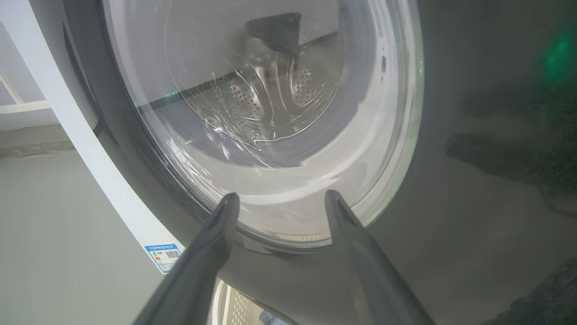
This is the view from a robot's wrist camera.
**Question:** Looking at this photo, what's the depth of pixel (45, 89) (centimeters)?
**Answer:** ~27 centimeters

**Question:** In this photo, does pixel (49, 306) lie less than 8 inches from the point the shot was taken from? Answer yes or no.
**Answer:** no

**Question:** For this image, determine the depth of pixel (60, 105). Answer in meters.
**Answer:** ~0.28 meters

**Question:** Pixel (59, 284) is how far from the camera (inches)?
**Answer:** ~20 inches

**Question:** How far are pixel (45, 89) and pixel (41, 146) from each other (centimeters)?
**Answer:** ~116 centimeters

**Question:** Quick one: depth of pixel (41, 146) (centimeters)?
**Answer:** ~101 centimeters

